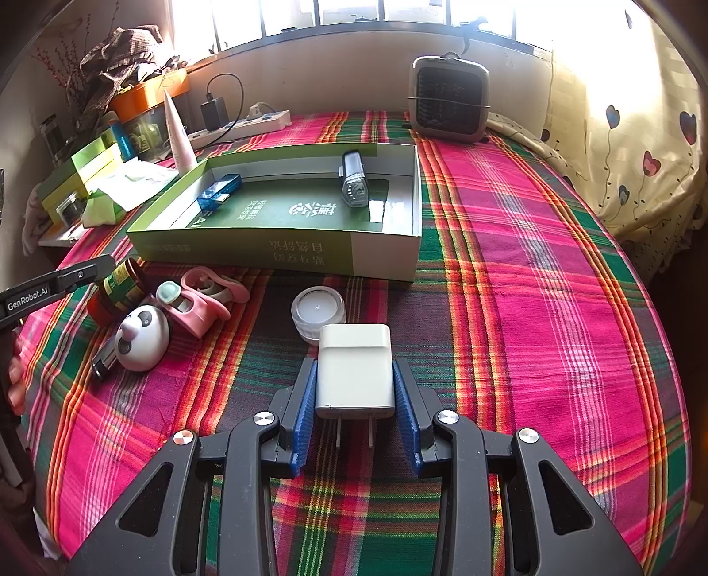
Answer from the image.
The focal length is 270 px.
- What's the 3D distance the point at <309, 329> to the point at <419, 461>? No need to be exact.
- approximately 84 mm
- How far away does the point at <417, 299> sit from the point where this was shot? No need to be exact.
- approximately 157 mm
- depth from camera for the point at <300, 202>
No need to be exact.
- approximately 231 mm
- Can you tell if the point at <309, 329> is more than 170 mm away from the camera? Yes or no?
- no
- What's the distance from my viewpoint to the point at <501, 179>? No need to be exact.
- approximately 260 mm
